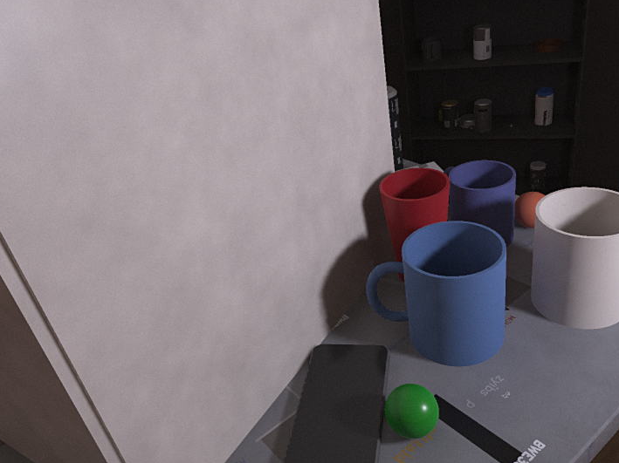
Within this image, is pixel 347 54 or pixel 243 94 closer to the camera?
pixel 243 94

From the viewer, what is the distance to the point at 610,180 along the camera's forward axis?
1992mm

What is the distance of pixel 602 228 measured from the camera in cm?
55.4

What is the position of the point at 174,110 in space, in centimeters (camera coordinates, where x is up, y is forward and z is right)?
(7.7, 35.9, -8.6)

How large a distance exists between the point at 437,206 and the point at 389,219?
52 mm

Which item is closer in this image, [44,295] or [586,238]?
[44,295]

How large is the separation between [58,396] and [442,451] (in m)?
0.28

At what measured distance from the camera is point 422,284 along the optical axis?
481 mm

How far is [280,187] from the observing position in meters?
0.47

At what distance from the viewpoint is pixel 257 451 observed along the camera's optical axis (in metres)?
0.47

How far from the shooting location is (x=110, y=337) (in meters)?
0.35

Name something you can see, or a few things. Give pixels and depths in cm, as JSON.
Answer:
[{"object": "mug", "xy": [450, 303], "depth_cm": 47.7}, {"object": "phone", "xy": [338, 423], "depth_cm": 47.3}, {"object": "ball", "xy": [411, 411], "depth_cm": 43.5}]

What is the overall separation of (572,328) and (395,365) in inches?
6.69

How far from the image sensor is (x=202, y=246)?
1.319 ft

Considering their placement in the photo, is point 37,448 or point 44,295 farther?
point 37,448

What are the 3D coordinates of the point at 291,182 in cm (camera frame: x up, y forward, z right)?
(4.1, 47.9, -1.5)

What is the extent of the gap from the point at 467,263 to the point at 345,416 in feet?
0.62

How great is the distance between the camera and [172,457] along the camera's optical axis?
41.3 cm
